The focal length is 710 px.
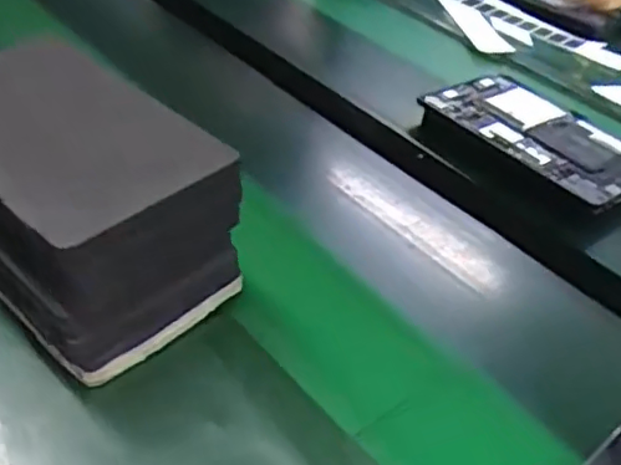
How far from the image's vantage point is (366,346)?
596mm

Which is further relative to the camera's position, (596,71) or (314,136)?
(596,71)

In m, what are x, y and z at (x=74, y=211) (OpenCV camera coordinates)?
(-0.153, -0.013, 0.451)

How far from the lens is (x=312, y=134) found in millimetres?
1006

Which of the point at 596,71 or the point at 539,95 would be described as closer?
the point at 539,95

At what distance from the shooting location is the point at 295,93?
1054 millimetres

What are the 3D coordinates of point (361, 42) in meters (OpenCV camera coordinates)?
(0.085, -0.318, 1.202)

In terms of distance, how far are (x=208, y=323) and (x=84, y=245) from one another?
174 millimetres

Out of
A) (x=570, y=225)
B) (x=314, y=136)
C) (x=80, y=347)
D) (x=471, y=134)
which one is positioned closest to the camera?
(x=80, y=347)

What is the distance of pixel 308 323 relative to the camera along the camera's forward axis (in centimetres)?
61.0

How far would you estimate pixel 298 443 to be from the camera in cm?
50.7

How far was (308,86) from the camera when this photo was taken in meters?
1.012

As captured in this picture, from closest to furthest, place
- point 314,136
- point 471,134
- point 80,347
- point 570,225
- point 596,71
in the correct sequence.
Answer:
point 80,347 < point 570,225 < point 471,134 < point 314,136 < point 596,71

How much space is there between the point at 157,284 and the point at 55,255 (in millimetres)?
84

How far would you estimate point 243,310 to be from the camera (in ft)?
1.960

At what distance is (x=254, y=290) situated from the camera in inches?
24.19

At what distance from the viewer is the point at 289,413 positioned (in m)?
0.530

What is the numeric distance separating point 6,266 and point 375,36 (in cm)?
82.4

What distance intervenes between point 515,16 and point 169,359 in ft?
2.986

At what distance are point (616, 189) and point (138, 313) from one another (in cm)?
53.5

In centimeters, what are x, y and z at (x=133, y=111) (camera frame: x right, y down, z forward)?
(-14.6, -10.0, 58.0)

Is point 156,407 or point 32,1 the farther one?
point 32,1

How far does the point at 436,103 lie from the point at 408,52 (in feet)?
0.939
